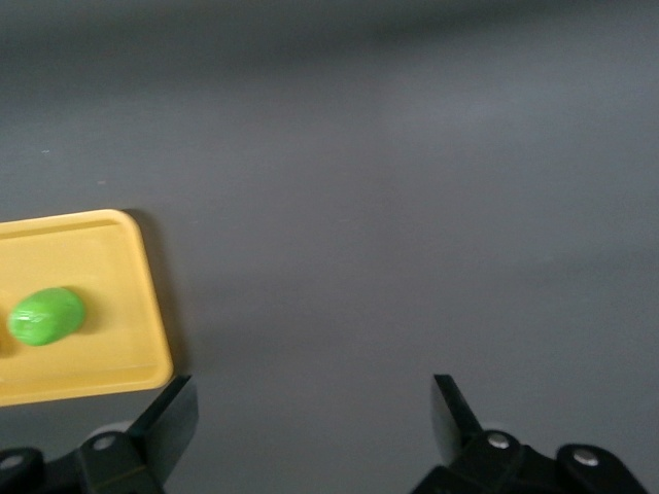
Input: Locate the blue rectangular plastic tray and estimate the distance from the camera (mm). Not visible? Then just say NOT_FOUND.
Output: NOT_FOUND
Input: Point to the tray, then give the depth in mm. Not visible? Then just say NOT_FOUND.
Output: 82,258, 558 millimeters
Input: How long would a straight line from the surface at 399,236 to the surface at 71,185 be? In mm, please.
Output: 451
